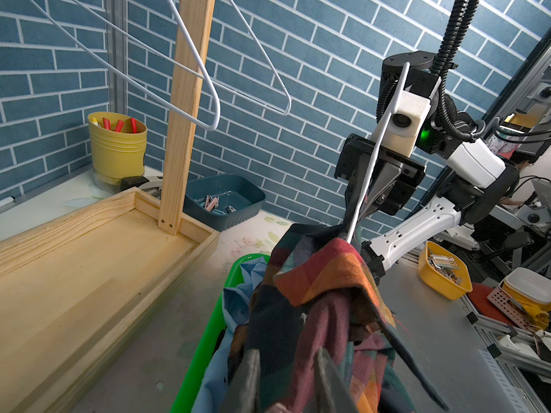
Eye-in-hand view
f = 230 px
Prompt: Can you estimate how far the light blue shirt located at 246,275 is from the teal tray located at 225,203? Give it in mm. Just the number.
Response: 375

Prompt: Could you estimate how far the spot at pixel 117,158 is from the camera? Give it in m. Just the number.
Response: 0.561

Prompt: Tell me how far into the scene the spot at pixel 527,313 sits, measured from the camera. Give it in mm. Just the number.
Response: 958

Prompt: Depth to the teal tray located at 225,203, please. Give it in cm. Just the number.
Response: 74.5

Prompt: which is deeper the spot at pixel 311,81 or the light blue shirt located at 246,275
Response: spot at pixel 311,81

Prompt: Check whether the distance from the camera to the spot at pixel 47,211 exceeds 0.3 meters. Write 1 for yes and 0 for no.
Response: 1

